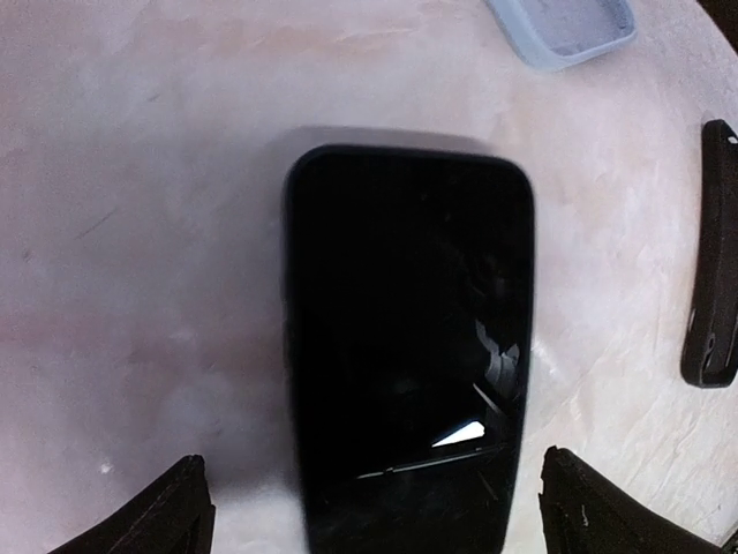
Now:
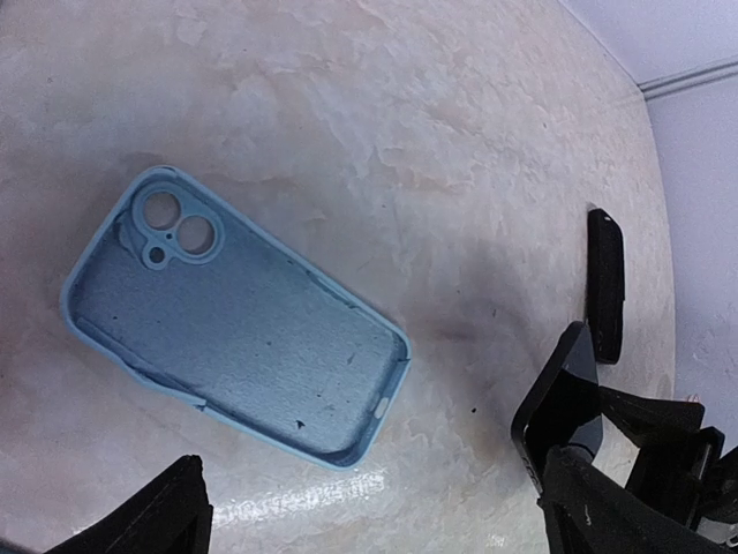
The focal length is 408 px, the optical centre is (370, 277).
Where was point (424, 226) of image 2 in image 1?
[263, 125]
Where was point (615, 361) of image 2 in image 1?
[727, 383]
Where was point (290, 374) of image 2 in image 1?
out of view
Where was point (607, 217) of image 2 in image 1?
[732, 138]
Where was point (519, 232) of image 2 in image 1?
[555, 140]
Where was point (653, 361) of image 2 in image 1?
out of view
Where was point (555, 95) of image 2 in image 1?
out of view
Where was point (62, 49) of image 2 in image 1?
out of view
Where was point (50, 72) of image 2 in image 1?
out of view
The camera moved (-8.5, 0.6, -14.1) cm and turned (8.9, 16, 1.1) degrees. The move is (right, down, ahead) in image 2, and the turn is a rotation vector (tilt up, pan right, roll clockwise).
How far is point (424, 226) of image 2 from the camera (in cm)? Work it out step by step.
In image 1: (263, 125)
Lens distortion: too large to triangulate
Depth by eye: about 23.1 cm
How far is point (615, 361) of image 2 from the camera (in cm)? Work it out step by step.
In image 1: (727, 383)
Lens distortion: too large to triangulate
Depth by eye: about 35.9 cm
